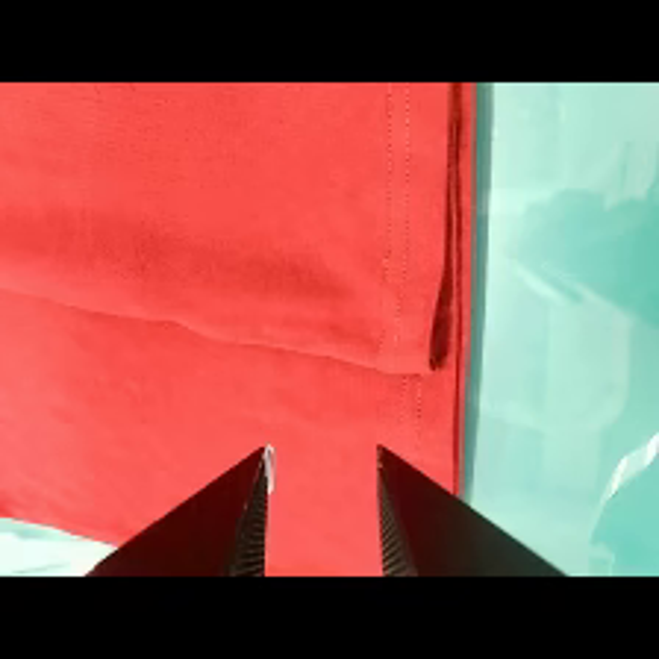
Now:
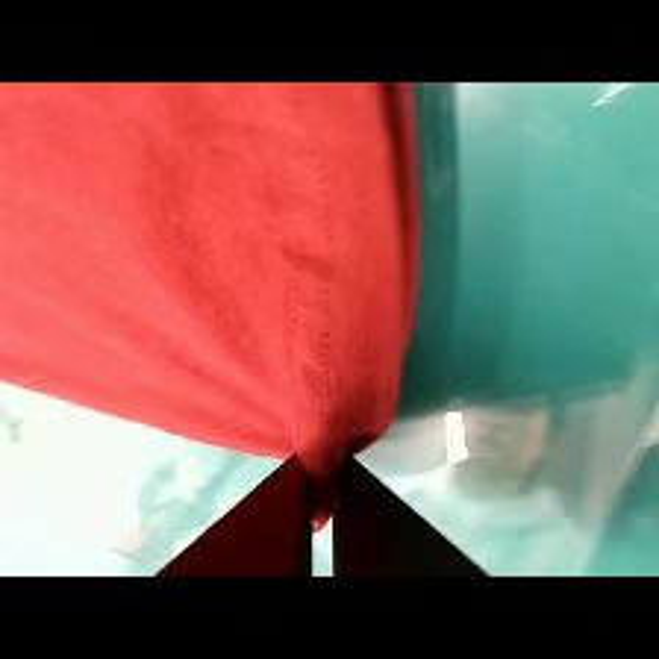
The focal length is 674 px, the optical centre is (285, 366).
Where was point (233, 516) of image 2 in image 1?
on the gripper
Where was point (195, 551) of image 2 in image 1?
on the gripper
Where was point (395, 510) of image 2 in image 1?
on the gripper
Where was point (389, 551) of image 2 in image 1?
on the gripper
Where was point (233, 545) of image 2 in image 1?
on the gripper
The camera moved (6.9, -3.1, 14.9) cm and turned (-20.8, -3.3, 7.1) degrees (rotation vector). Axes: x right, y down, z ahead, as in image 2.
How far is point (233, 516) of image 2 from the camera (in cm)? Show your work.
Match in image 1: it moves with the camera, so can't triangulate
Estimated depth ~ 12.6 cm
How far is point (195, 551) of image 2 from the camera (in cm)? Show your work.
Match in image 1: it moves with the camera, so can't triangulate
Estimated depth ~ 11.2 cm
